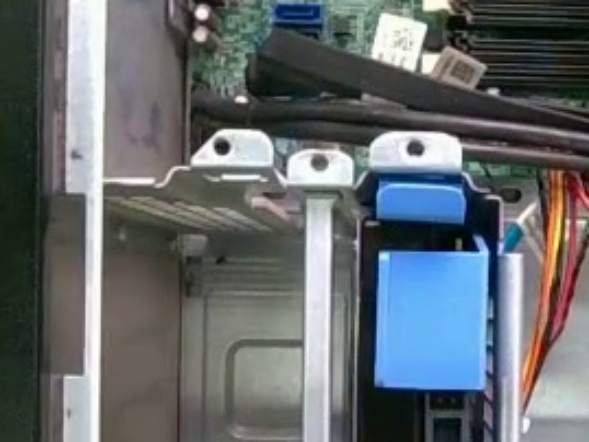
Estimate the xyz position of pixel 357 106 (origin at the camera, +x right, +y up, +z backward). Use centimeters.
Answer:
(1.8, 3.1, -24.0)

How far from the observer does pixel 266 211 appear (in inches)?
8.68

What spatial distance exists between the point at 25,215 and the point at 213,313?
0.172 m

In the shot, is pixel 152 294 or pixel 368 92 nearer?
pixel 368 92

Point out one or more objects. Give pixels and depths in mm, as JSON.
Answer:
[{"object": "disk", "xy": [432, 397], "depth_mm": 163}]

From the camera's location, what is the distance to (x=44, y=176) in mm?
155

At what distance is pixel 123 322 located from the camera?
254 mm

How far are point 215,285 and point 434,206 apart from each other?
0.573 feet

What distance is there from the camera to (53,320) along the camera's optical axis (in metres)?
0.155

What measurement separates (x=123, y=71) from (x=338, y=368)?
122mm

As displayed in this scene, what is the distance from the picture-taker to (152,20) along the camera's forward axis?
0.278 meters

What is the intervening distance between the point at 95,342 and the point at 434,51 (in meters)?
0.178

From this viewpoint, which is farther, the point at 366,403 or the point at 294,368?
the point at 294,368

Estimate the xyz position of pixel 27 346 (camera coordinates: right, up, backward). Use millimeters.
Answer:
(-44, -21, -151)

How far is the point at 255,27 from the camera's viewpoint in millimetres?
313

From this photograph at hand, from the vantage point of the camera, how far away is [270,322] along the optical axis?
318 millimetres

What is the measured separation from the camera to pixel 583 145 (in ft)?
0.757
